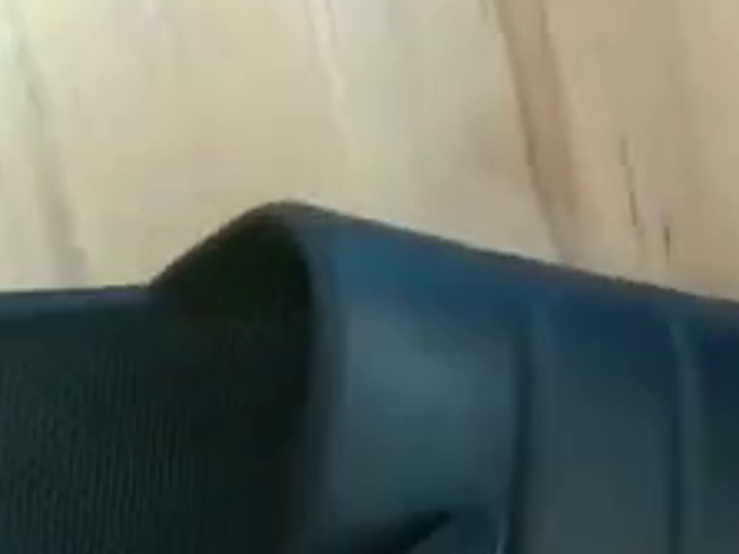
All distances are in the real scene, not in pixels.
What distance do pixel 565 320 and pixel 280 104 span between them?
0.074 m

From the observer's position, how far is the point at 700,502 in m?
0.127

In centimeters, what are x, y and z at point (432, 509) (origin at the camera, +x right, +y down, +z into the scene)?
(0.7, 2.5, 11.3)

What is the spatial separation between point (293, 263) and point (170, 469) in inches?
1.27

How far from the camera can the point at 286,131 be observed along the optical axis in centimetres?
17.8

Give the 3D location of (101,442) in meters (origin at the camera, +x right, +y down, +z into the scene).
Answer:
(-0.033, 0.021, 0.139)

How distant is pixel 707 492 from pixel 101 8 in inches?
4.46

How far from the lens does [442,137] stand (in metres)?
0.186

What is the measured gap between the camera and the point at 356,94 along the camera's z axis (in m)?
0.182

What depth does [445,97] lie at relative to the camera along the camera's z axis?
0.615ft

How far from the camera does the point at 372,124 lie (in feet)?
0.599

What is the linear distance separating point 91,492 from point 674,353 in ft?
0.244

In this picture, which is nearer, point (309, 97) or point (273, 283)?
point (273, 283)

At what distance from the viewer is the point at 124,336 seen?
0.464 feet

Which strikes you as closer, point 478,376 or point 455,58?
point 478,376

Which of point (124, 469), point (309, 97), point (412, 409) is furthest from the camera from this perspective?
point (309, 97)

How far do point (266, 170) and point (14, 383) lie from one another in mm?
53

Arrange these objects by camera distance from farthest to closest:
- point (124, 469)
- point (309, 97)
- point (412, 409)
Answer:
point (309, 97) > point (124, 469) > point (412, 409)

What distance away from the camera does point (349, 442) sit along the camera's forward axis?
0.110 metres

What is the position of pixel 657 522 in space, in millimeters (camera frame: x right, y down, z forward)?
(34, 29, 124)

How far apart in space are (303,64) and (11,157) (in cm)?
4.7

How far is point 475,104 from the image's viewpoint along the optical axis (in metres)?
0.189
